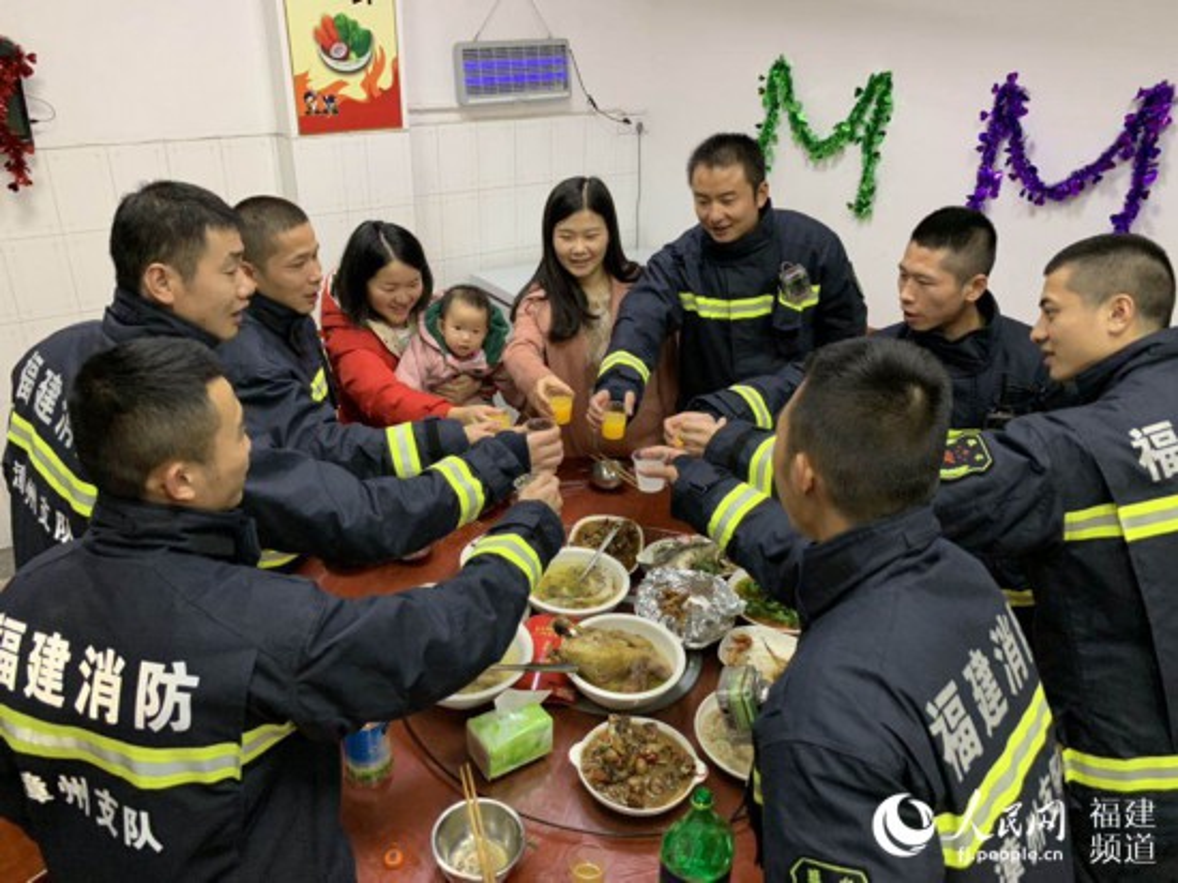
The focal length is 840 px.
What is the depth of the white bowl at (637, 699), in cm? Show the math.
Edge pixels: (568, 675), (682, 675)
True size ≈ 28.5 cm
Apparent size = 682 - 568 = 114 px
Distance = focal length × true size / apparent size = 840 × 28.5 / 114 = 210.0 cm
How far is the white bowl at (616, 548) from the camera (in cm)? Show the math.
Edge pixels: (577, 522), (642, 550)
True size ≈ 22.9 cm
Apparent size = √((642 - 577)² + (550 - 522)²) = 71 px
Distance = focal length × true size / apparent size = 840 × 22.9 / 71 = 270.9 cm
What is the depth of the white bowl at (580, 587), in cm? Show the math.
Edge pixels: (534, 587), (630, 587)
True size ≈ 27.9 cm
Apparent size = 630 - 534 = 96 px
Distance = focal length × true size / apparent size = 840 × 27.9 / 96 = 244.1 cm
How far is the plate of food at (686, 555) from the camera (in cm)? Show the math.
Edge pixels: (638, 560), (734, 567)
True size ≈ 29.4 cm
Apparent size = √((734 - 638)² + (567 - 560)²) = 96 px
Distance = focal length × true size / apparent size = 840 × 29.4 / 96 = 257.2 cm
